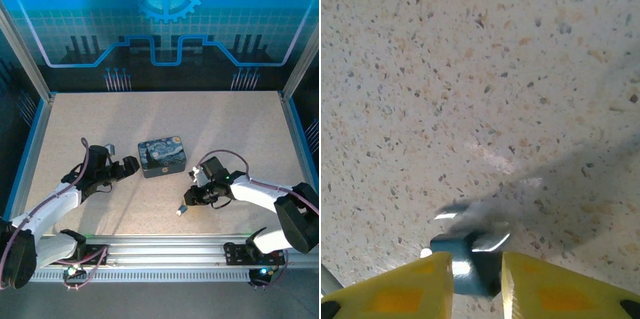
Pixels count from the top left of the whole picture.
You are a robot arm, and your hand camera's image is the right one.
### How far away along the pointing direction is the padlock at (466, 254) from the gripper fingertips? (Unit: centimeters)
1.6 cm

